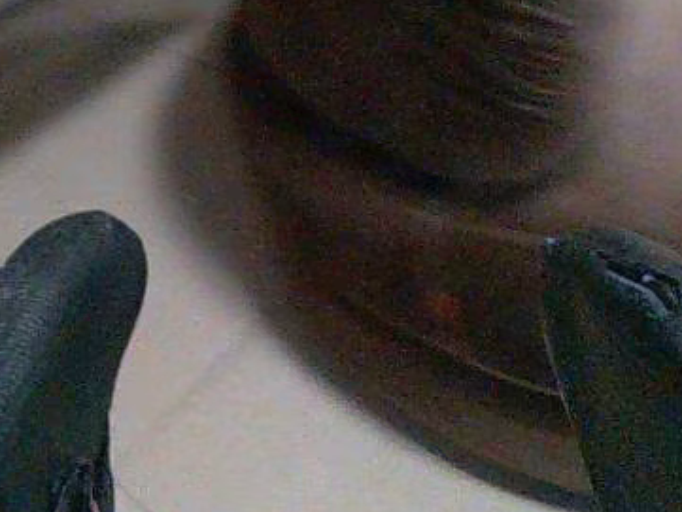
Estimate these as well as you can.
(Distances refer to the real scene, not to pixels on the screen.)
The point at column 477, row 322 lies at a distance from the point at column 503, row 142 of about 146 mm.
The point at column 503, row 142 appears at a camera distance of 435 mm.
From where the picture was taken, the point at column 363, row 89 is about 483 mm away.
